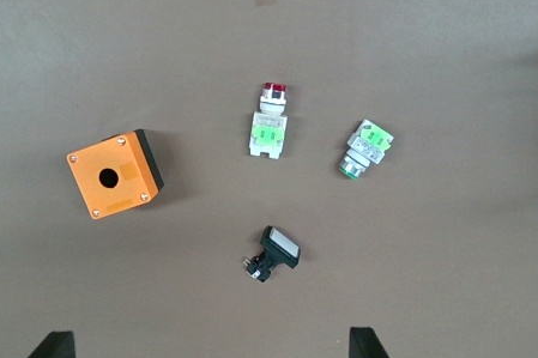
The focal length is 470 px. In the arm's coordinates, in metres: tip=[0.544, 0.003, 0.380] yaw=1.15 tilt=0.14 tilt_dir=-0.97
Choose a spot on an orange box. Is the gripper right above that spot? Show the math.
Orange box: at (116, 174)
Spot straight below the gripper: (259, 152)
Error right in the image ~ -0.154 m
Error up in the image ~ -0.016 m
Image right, in the arm's axes = (cos(yaw), sin(yaw)) = (cos(1.15), sin(1.15)) = (0.408, 0.913)
Image up, in the arm's axes = (-sin(yaw), cos(yaw)) = (-0.913, 0.408)
Move = error right * image right + error up * image up = -0.154 * (0.408, 0.913) + (-0.016) * (-0.913, 0.408) = (-0.048, -0.147) m
Target = tip + move = (0.544, 0.003) + (-0.048, -0.147) = (0.496, -0.144) m
Distance to move = sqrt((-0.048)**2 + (-0.147)**2) = 0.155 m
Lined up (within 0.02 m)? 0.155 >= 0.02, so no
